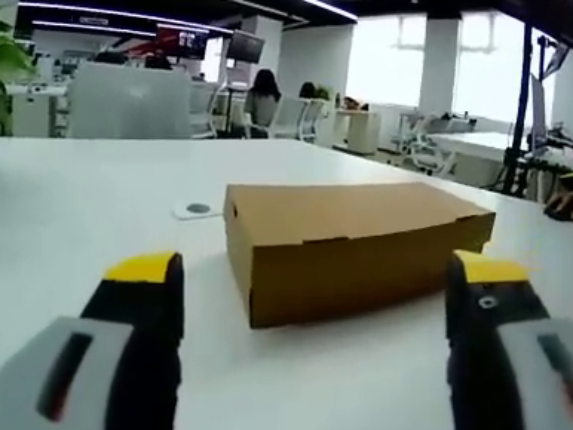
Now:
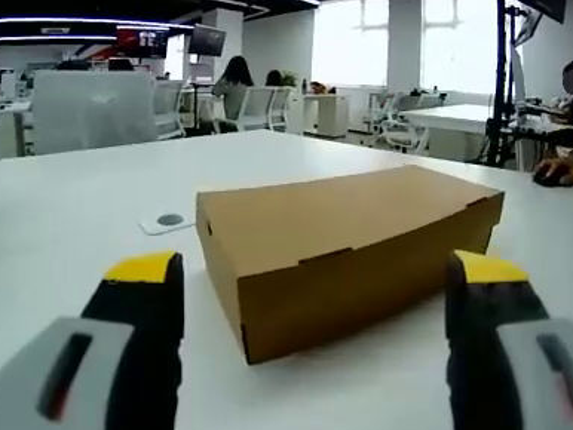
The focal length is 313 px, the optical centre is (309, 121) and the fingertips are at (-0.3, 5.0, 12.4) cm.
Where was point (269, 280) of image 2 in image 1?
[278, 253]
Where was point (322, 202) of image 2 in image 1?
[336, 202]
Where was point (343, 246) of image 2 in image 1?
[342, 235]
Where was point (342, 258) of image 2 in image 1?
[340, 244]
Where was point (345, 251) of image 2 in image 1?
[343, 239]
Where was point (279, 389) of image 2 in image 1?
[274, 351]
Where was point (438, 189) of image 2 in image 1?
[436, 203]
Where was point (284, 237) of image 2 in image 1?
[296, 224]
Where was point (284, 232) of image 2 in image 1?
[297, 220]
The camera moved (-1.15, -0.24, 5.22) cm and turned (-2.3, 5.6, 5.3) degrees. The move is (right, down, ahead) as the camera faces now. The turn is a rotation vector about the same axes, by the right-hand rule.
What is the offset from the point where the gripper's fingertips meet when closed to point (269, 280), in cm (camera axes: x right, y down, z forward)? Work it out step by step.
Match in image 1: (278, 253)
Lens distortion: too large to triangulate
Depth ~ 17.4 cm
Right of the camera ~ -2.5 cm
Down from the camera ~ 9.9 cm
Offset = (right, down, depth) - fingertips = (-2.5, 9.9, 17.4) - (-0.3, 5.0, 12.4) = (-2.2, 4.9, 5.0) cm
Would closing now pinch that exact spot? no
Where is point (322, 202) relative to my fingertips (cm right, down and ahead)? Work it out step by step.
Match in image 1: (336, 202)
Lens distortion: small
Without the rotation = (336, 202) rotated by (2.3, -5.6, -5.3) degrees = (312, 187)
Disparity in y = 187 - 202 = -15 px
Pixels from centre = 187 - 121 = 66 px
Depth = (focal length * move down - pixels from centre * move ahead) / disparity = (313 * (-0.24) - 66 * 5.22) / (-15) = (-75.12 - 344.52) / (-15) = -419.64 / (-15) = 28.0 cm
Right of the camera ~ 1.2 cm
Down from the camera ~ 7.5 cm
Offset = (right, down, depth) - fingertips = (1.2, 7.5, 28.0) - (-0.3, 5.0, 12.4) = (1.5, 2.5, 15.6) cm
Would closing now pinch that exact spot? no
